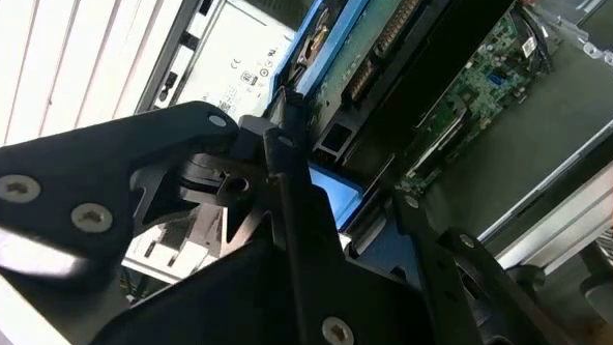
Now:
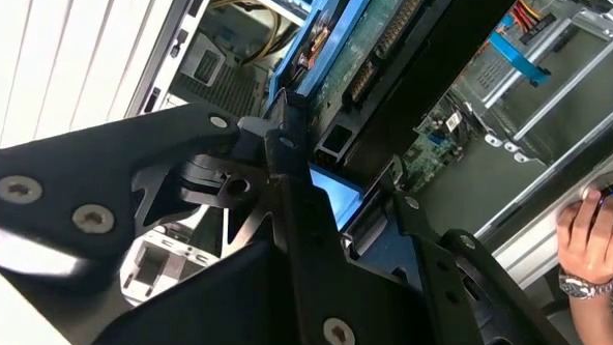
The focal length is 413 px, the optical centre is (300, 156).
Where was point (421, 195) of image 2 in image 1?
[473, 147]
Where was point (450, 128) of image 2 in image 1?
[526, 54]
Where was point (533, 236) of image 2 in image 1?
[588, 195]
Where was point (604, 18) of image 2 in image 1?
out of view
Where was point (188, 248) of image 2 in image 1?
hidden
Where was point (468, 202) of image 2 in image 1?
[541, 140]
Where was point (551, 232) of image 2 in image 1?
[609, 190]
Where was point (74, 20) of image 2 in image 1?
out of view
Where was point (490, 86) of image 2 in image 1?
out of view
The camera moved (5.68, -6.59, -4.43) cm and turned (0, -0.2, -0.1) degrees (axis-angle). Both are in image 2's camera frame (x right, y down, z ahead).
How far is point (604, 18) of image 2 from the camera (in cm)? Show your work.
Match in image 1: out of view, so can't triangulate
Estimated depth ≈ 31.1 cm
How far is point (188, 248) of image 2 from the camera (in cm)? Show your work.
Match in image 1: hidden, so can't triangulate
Estimated depth ≈ 41.2 cm
